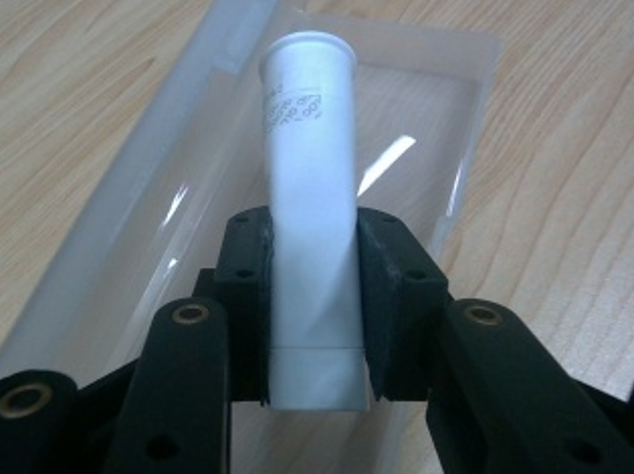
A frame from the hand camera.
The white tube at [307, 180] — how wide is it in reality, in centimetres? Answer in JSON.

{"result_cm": 1.8}

